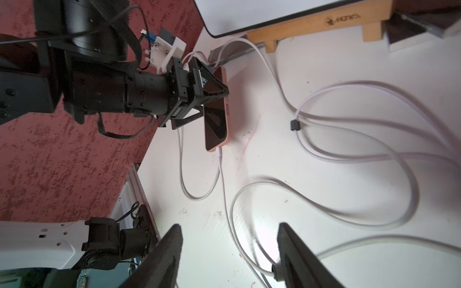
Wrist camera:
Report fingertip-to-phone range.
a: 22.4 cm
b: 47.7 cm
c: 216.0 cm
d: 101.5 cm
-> a
